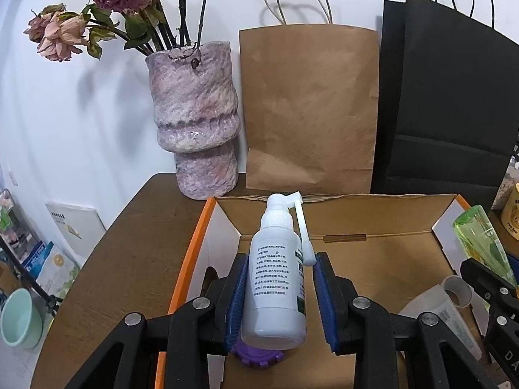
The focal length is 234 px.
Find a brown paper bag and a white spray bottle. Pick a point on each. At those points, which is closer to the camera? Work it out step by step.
Brown paper bag: pixel (309, 110), depth ≈ 31.2 cm
White spray bottle: pixel (276, 284), depth ≈ 9.5 cm
Compare the depths: 9.5 < 31.2
Closer to the camera: white spray bottle
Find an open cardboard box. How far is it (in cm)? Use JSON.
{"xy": [377, 220], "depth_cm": 27.9}
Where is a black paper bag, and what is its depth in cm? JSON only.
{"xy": [453, 107], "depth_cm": 23.4}
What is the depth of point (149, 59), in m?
0.227
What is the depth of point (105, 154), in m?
0.459
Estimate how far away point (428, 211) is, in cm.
27.1
